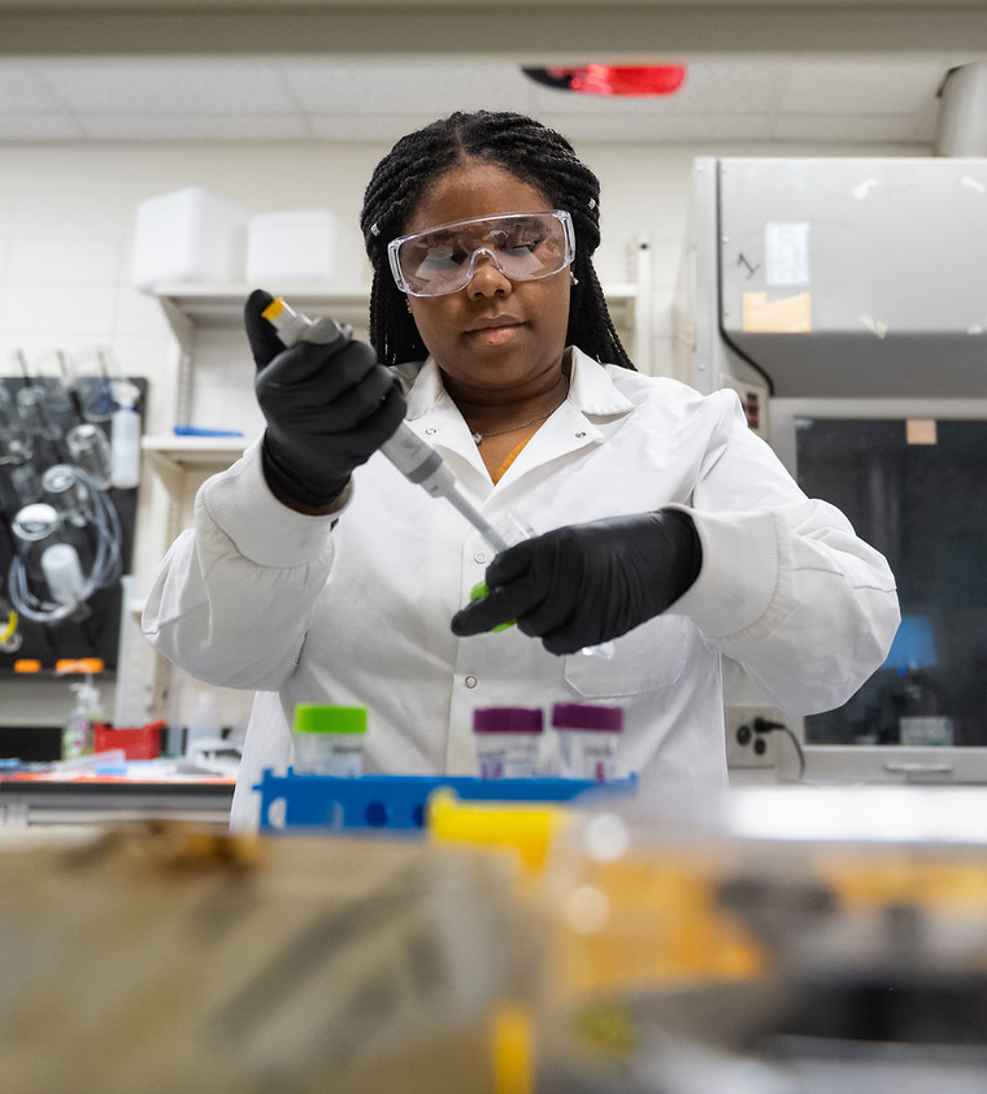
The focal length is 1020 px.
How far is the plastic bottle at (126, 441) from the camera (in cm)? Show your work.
Opposite edges: (126, 379), (126, 489)
Actual span ≈ 36.1 cm
Span in the image = 489 - 379 = 110 px
Depth = focal length · actual span / span in the image = 1020 · 36.1 / 110 = 334.7 cm
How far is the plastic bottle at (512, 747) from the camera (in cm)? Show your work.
Opposite edges: (507, 706), (507, 778)
Actual span ≈ 4.5 cm
Span in the image = 778 - 706 = 72 px
Depth = focal length · actual span / span in the image = 1020 · 4.5 / 72 = 63.8 cm
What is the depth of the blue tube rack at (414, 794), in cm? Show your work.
Opposite edges: (255, 790), (633, 790)
Actual span ≈ 20.6 cm
Span in the image = 633 - 255 = 378 px
Depth = focal length · actual span / span in the image = 1020 · 20.6 / 378 = 55.6 cm
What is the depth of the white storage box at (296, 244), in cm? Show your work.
Opposite edges: (246, 249), (335, 249)
Actual span ≈ 27.8 cm
Span in the image = 335 - 246 = 89 px
Depth = focal length · actual span / span in the image = 1020 · 27.8 / 89 = 318.6 cm
